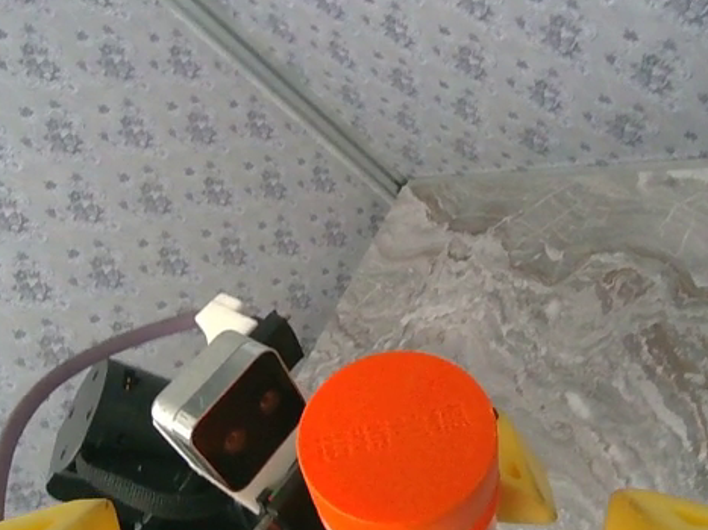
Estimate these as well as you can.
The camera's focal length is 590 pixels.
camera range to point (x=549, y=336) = 22.6 in
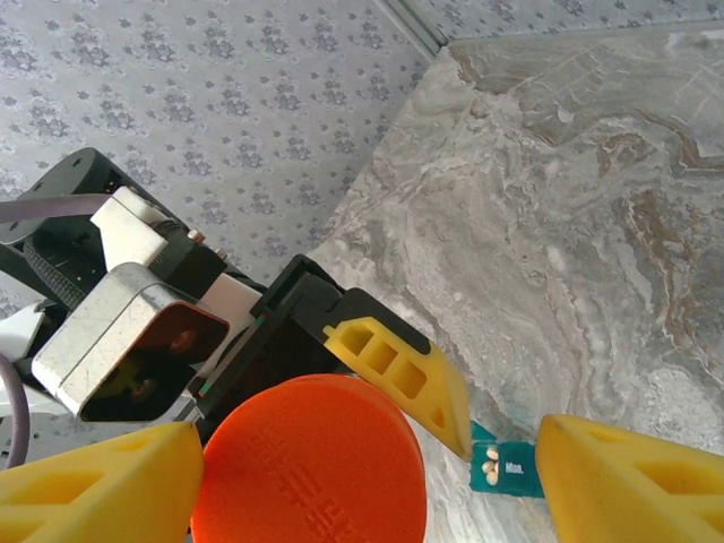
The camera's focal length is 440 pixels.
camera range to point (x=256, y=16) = 26.6 in
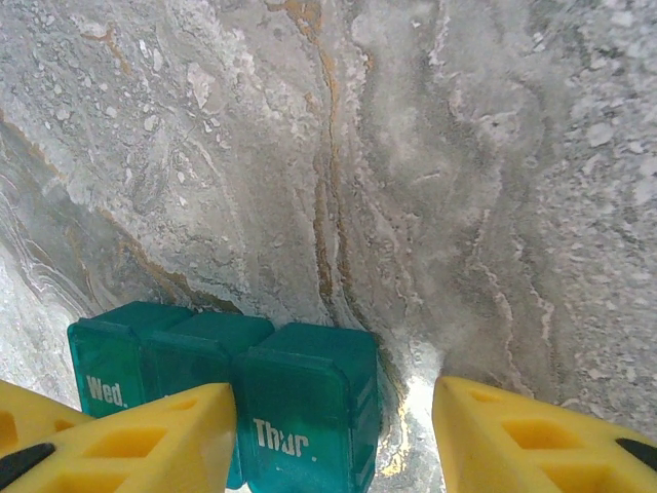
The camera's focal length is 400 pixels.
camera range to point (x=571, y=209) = 3.0 in
